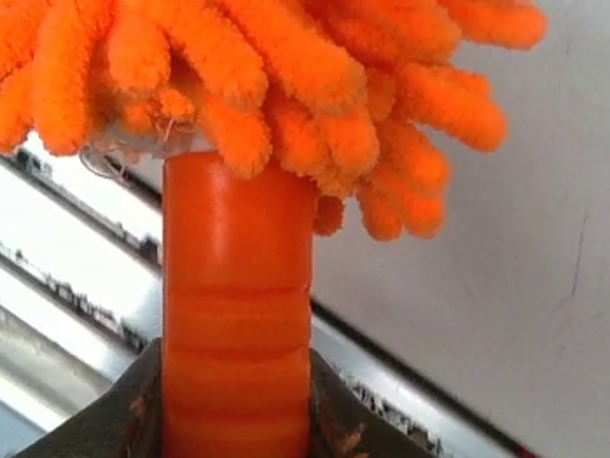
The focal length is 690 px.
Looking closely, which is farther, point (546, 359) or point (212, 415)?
point (546, 359)

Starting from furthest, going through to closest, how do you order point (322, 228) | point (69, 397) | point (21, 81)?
point (69, 397), point (322, 228), point (21, 81)

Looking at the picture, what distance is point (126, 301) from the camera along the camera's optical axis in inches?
9.35

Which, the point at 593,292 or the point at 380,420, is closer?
the point at 380,420

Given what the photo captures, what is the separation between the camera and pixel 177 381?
0.355 feet

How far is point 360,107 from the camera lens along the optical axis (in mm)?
98

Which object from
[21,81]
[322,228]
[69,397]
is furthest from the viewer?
[69,397]

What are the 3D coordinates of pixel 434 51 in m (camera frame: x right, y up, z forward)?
(0.018, 0.025, 0.102)

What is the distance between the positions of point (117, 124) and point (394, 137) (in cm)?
4.2

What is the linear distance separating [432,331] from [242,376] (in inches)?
6.02

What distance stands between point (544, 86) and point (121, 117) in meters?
0.189

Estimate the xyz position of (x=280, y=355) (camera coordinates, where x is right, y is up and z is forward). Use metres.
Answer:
(-0.004, -0.020, 0.109)

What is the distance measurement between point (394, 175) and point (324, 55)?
28 mm

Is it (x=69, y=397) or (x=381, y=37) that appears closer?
(x=381, y=37)

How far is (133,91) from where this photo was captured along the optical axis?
0.090m

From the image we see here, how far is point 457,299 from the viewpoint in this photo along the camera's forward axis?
24.9cm

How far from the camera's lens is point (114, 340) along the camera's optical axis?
0.237m

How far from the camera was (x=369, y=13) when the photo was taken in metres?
0.101

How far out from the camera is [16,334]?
0.232m

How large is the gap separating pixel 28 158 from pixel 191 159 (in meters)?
0.151

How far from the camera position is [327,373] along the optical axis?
0.407ft

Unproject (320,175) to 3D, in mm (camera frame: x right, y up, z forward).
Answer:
(2, 8, 105)

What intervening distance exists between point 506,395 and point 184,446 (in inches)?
6.81
